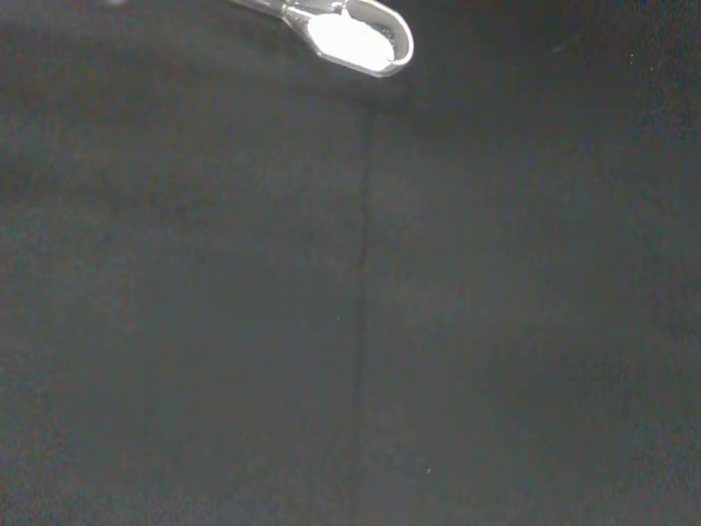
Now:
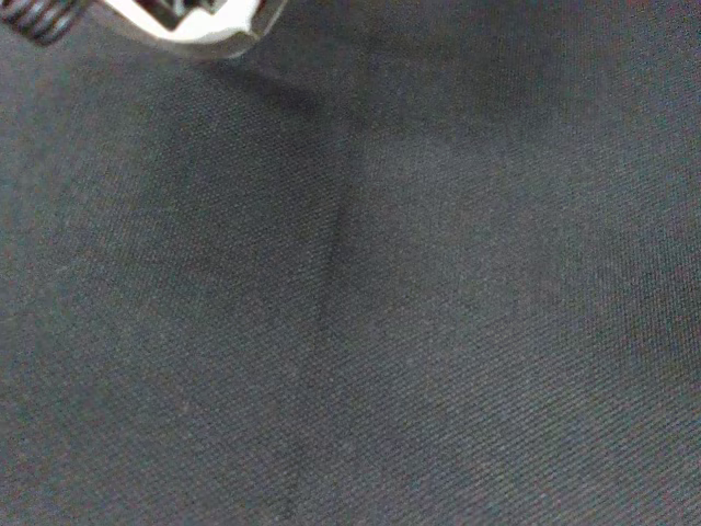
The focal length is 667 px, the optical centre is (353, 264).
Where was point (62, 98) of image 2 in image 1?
[271, 125]
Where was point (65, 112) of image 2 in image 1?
[273, 131]
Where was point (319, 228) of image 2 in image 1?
[364, 176]
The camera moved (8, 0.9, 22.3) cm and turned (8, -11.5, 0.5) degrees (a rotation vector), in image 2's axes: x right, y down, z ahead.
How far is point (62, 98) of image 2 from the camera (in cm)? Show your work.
In image 1: (271, 125)
Lens distortion: small
Corrected for the turn = (271, 125) rotated by (-8, 11.5, -0.5) degrees = (405, 221)
Disparity in x = 405 − 62 = 343 px
Pixels from centre = 405 − 353 = 52 px
Depth = (focal length × move right − pixels from centre × move ahead) / disparity = (667 × 8 − 52 × 22.3) / 343 = (5336 − 1159.6) / 343 = 4176.4 / 343 = 12.2 cm
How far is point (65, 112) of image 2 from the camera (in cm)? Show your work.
In image 1: (273, 131)
Lens distortion: small
Corrected for the turn = (273, 131) rotated by (-8, 11.5, -0.5) degrees = (407, 227)
Disparity in x = 407 − 65 = 342 px
Pixels from centre = 407 − 353 = 54 px
Depth = (focal length × move right − pixels from centre × move ahead) / disparity = (667 × 8 − 54 × 22.3) / 342 = (5336 − 1204.2) / 342 = 4131.8 / 342 = 12.1 cm
